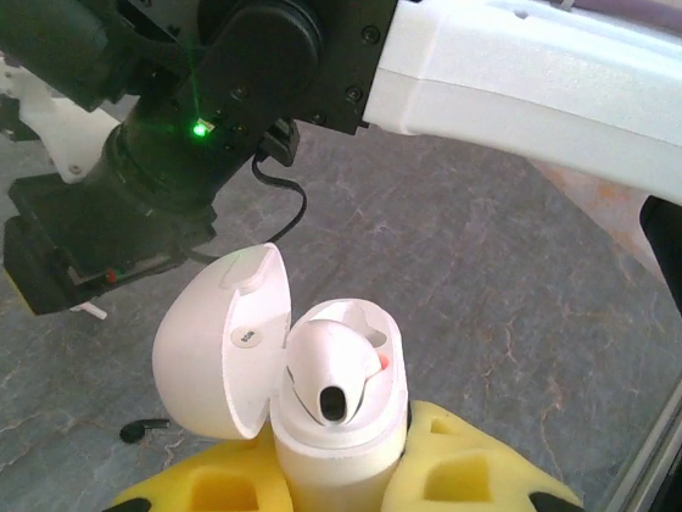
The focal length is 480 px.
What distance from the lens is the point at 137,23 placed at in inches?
7.07

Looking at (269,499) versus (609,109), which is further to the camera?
(609,109)

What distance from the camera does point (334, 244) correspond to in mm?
499

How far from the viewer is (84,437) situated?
1.019 feet

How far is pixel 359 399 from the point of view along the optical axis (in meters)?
0.067

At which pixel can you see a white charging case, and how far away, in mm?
(337, 456), 64 mm

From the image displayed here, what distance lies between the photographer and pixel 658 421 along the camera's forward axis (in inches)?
19.89

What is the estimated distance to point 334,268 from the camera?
478 millimetres

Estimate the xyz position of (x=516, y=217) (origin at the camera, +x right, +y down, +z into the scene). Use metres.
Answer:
(0.237, -0.052, 0.648)

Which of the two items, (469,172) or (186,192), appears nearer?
(186,192)

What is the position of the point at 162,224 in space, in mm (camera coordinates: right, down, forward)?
(-92, -16, 246)

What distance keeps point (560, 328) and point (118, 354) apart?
456mm

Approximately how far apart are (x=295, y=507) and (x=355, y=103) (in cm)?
14.3

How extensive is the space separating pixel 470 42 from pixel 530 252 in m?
0.492

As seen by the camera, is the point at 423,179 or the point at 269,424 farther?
the point at 423,179

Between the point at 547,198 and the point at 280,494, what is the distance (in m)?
0.727

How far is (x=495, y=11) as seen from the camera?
0.534 feet

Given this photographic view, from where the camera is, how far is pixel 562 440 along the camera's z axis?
445 mm
